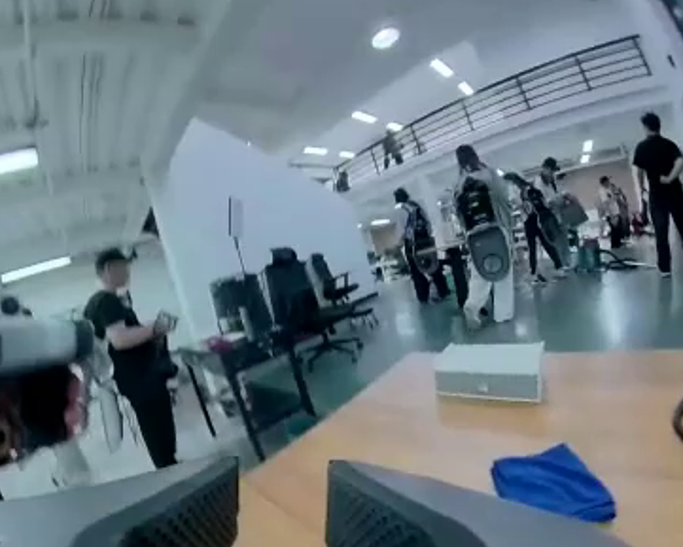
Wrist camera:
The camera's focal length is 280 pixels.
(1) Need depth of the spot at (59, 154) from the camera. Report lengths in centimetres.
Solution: I'd say 189.8 cm.
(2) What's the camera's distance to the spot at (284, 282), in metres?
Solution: The spot at (284, 282) sits about 2.728 m away.
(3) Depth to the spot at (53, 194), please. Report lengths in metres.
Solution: Roughly 2.107 m from the viewpoint.
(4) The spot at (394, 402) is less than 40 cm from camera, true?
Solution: No.
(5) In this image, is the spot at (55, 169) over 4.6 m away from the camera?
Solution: No.
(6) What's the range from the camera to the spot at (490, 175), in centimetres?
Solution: 225.3 cm.
